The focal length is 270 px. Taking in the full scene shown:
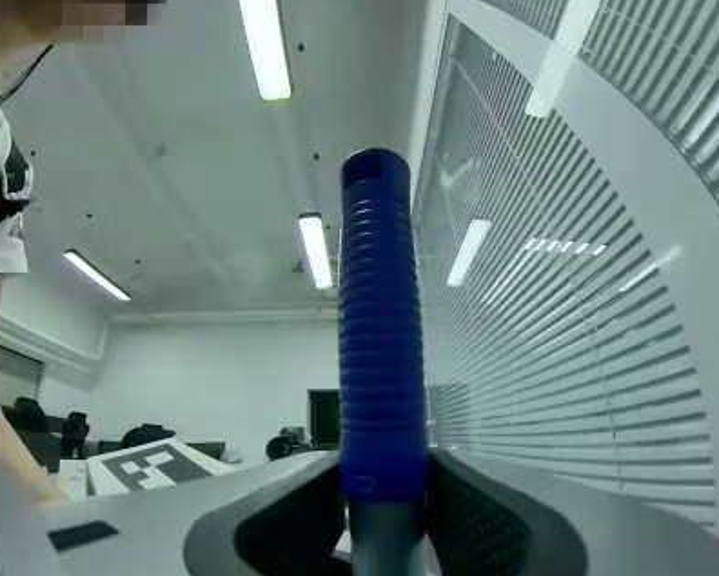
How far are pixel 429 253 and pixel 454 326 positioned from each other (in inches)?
20.83

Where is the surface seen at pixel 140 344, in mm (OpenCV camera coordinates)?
(-3786, 874, 4048)

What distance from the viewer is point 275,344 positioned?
13.721 ft

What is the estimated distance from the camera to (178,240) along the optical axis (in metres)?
3.499

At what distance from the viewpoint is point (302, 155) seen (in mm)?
2762

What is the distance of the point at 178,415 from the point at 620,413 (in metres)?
4.939

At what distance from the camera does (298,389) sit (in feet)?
12.801

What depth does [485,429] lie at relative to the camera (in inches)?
25.07

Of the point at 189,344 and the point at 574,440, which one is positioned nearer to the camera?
the point at 574,440

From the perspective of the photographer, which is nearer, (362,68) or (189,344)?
(362,68)

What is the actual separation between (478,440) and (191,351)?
15.081 ft

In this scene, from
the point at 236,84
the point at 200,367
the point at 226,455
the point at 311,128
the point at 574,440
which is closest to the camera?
the point at 574,440

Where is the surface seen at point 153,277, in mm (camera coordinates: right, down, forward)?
(-3414, -244, 4060)

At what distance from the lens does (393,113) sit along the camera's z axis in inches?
95.13

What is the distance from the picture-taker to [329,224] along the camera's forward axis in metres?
3.629

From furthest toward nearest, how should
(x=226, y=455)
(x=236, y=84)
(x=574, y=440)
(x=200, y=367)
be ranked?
(x=200, y=367) > (x=226, y=455) > (x=236, y=84) > (x=574, y=440)

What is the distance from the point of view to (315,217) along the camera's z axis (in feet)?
7.880

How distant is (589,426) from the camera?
27.8cm

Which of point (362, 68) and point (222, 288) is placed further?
point (222, 288)

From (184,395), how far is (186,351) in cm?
69.7

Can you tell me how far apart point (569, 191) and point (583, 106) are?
0.128 meters

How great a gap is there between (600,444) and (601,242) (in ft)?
0.893

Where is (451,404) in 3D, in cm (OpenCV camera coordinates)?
(34.7, 44.2, 95.0)
